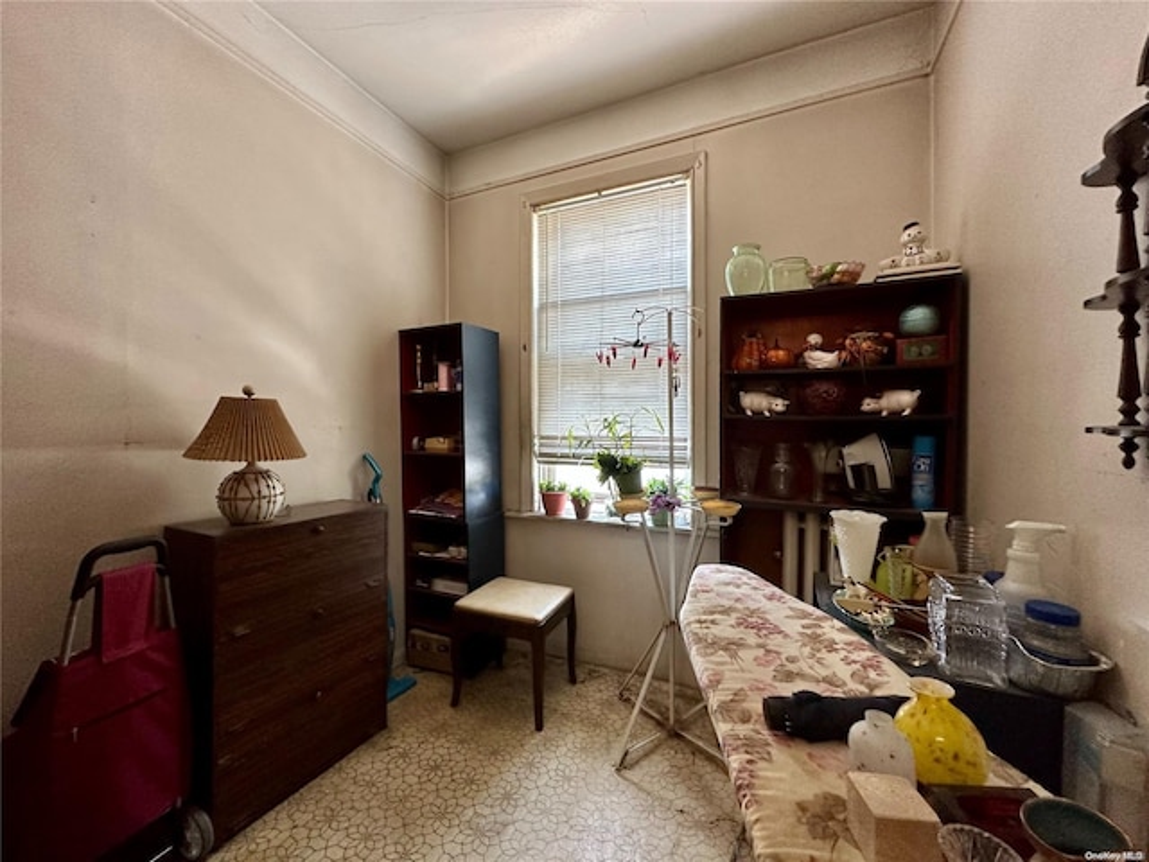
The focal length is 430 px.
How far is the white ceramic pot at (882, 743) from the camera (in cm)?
62.6
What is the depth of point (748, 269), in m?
2.025
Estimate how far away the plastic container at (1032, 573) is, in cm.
98.1
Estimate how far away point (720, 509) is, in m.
1.728
